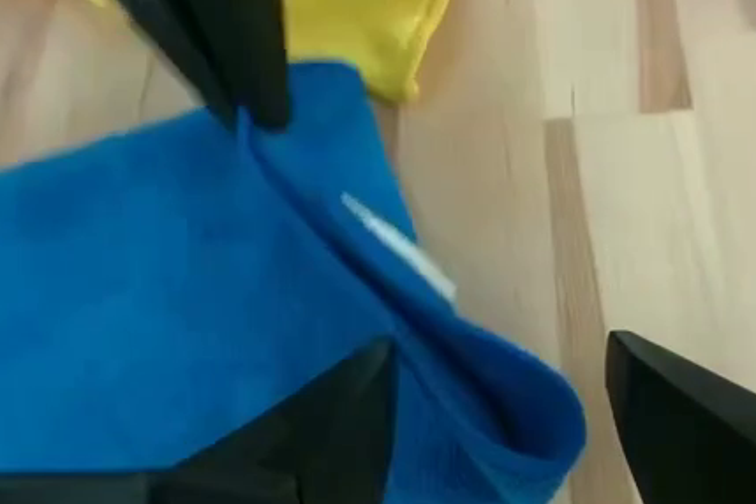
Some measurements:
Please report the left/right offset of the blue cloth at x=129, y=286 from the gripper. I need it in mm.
105 millimeters left
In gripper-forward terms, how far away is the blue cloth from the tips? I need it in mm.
59 millimeters
